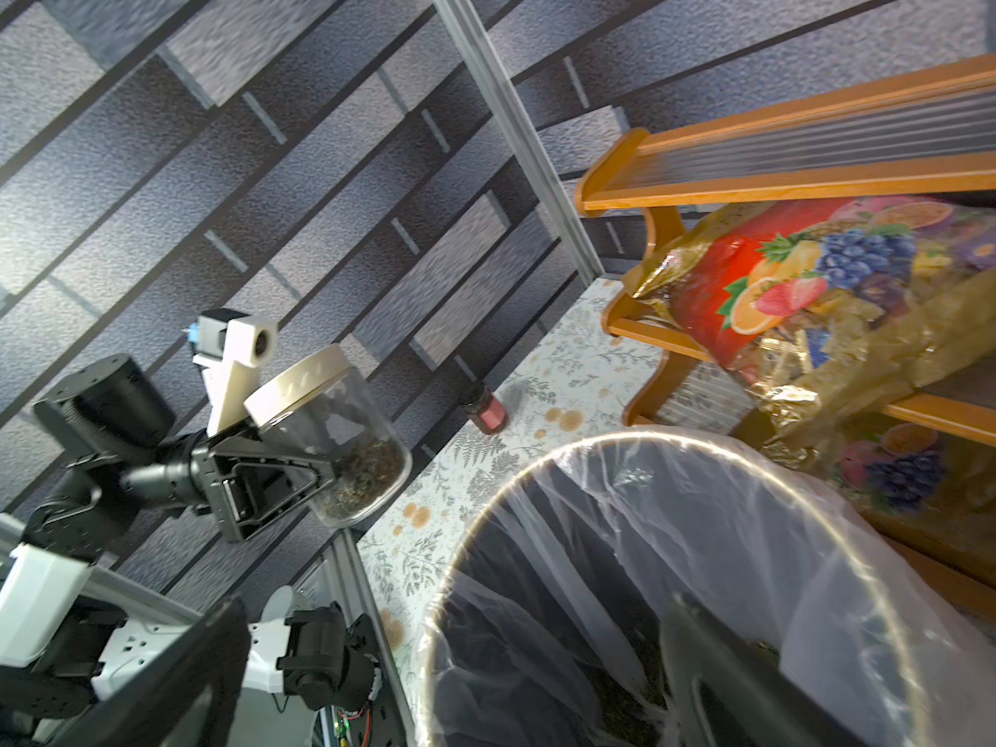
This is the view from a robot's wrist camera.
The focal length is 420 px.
left or right for the jar
Reply in plain English. Left, that's it.
For this frame, decide whether the end effector is aligned with the yanked lid to within 50 millimeters. (Y/N) N
Distance the end effector must still advance to come level with the yanked lid? Roughly is fine. Reply in plain English. The yanked lid is 203 millimeters ahead.
